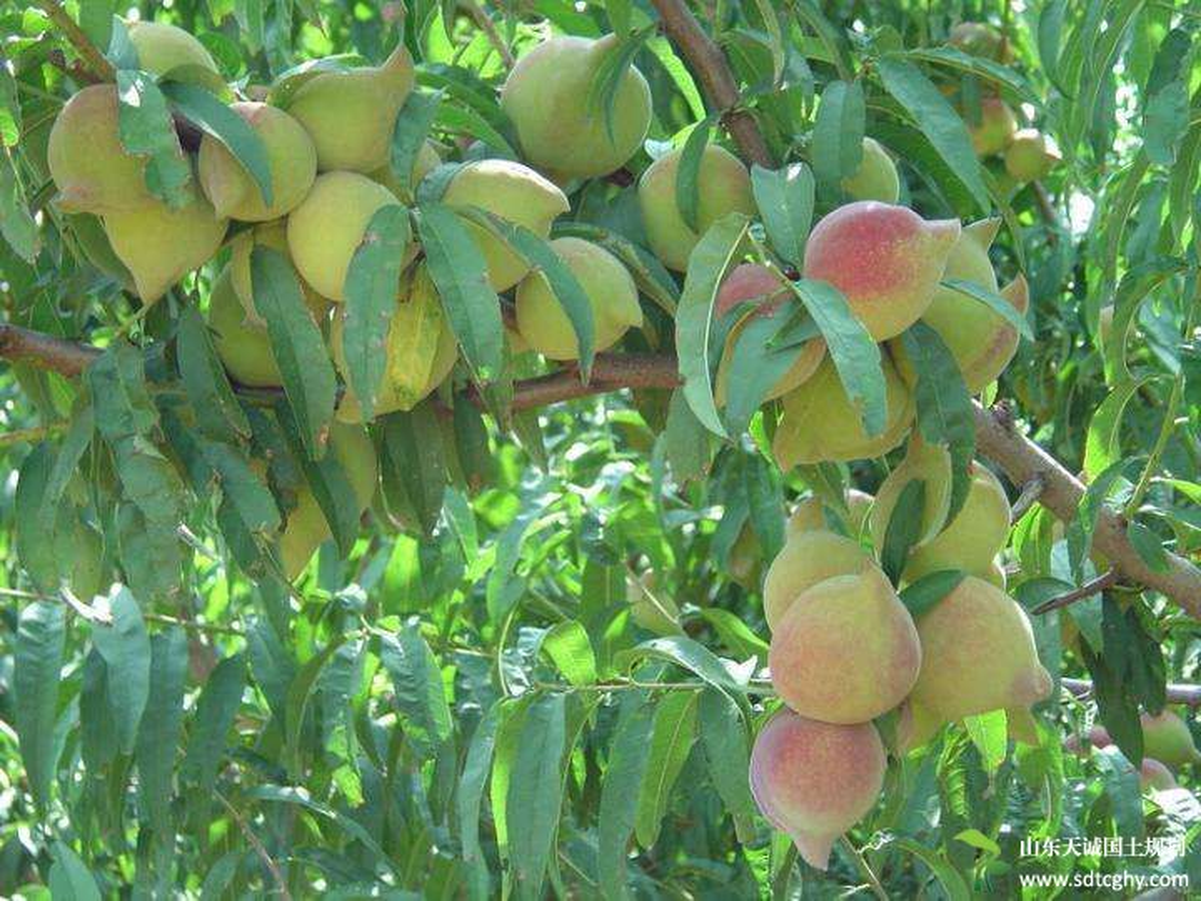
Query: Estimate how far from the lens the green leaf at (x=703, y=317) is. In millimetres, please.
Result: 1072
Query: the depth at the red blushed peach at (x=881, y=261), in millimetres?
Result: 1083
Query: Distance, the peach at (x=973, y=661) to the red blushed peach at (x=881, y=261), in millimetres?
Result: 184
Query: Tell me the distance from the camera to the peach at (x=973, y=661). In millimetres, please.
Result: 1142
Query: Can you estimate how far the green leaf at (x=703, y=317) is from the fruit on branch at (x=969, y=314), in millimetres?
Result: 138
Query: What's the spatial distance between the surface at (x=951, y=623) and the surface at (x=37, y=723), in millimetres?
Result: 436
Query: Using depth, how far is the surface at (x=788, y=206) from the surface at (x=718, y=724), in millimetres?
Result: 254
